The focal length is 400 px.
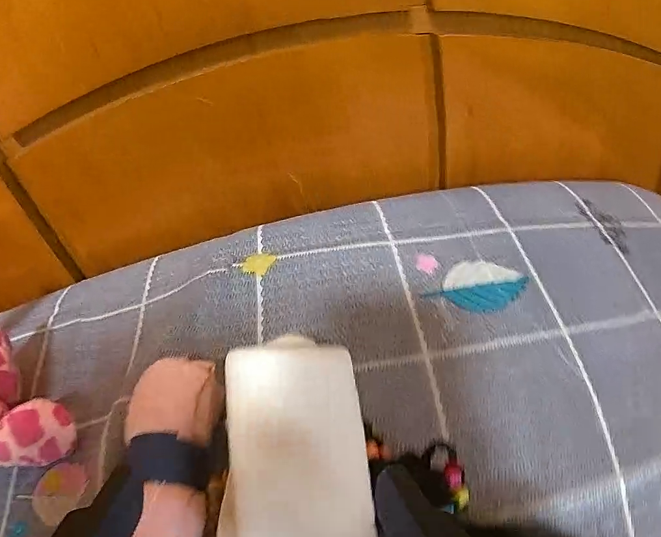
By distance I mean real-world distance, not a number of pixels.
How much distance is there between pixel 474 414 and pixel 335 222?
0.201m

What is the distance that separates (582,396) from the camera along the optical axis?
20.9cm

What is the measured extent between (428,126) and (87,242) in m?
0.359

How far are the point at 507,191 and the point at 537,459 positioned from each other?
26.6cm

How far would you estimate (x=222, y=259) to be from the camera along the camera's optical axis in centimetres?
33.4

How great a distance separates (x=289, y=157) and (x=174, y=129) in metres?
0.105

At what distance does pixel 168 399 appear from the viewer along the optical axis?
0.654 feet

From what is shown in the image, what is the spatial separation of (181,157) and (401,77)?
0.207 m

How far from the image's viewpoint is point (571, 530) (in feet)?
0.495

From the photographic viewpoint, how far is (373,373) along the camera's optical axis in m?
0.239

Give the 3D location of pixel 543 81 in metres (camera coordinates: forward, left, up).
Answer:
(0.338, -0.222, 0.203)

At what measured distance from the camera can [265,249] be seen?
1.094 feet

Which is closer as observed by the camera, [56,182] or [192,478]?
[192,478]

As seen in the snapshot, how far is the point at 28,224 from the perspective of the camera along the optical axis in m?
0.327

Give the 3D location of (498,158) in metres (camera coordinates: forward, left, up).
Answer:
(0.391, -0.179, 0.123)

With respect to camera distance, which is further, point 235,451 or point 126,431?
point 126,431

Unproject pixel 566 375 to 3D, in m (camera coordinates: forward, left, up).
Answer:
(0.221, -0.156, -0.058)

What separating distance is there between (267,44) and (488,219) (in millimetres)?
234

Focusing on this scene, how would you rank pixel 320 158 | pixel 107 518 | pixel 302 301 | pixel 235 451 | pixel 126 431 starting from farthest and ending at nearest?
pixel 320 158
pixel 302 301
pixel 126 431
pixel 235 451
pixel 107 518

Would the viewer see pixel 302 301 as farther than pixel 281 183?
No

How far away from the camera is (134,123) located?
0.991ft

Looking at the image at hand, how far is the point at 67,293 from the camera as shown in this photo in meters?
0.343

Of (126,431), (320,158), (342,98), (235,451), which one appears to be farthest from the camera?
(320,158)
